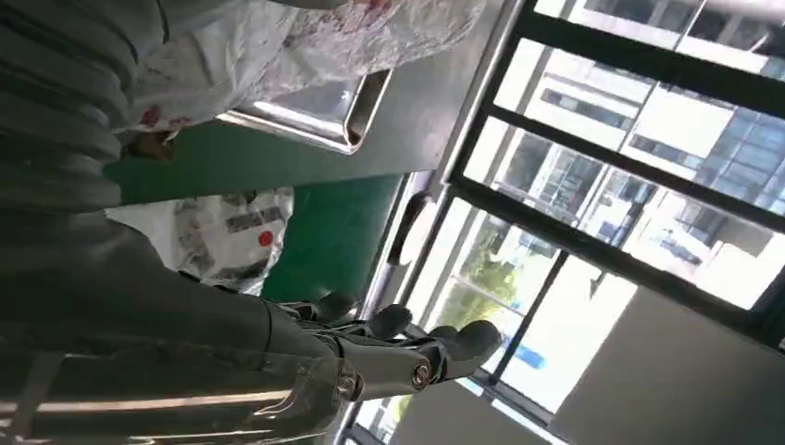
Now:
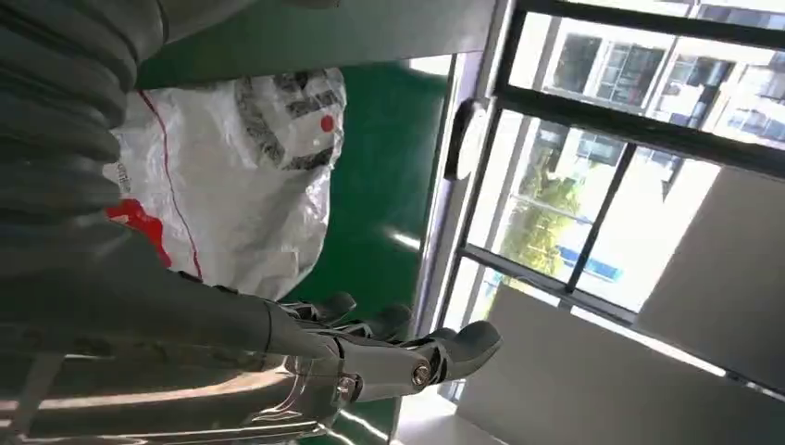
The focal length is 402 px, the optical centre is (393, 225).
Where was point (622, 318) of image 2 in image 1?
[539, 417]
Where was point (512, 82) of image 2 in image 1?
[466, 174]
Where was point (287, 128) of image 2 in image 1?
[221, 241]
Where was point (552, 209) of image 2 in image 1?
[488, 294]
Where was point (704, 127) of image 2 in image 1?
[626, 245]
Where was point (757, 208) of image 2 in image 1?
[664, 328]
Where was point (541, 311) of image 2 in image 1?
[464, 400]
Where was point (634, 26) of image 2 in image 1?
[576, 149]
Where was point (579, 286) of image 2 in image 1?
[503, 378]
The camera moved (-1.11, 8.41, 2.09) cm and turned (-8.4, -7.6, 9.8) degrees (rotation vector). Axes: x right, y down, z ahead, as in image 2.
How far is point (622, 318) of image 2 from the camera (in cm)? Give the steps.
Same point in image 1: (539, 417)
Lens distortion: small
Corrected for the turn = (539, 417) rotated by (8.4, 7.6, -9.8) degrees = (619, 327)
Disparity in y = 327 - 318 = 9 px, too small to triangulate
Depth by eye ≈ 363.4 cm
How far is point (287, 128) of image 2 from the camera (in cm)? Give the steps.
Same point in image 1: (221, 241)
Lens distortion: small
Corrected for the turn = (221, 241) rotated by (8.4, 7.6, -9.8) degrees = (281, 206)
Disparity in y = 206 - 128 = 78 px
Pixels from centre = 206 - 225 = -19 px
Depth = (focal length · move down - pixels from centre · move ahead) / disparity = (402 · 8.41 - (-19) · 2.09) / 78 = (3380.82 - (-39.71)) / 78 = 3420.53 / 78 = 43.9 cm
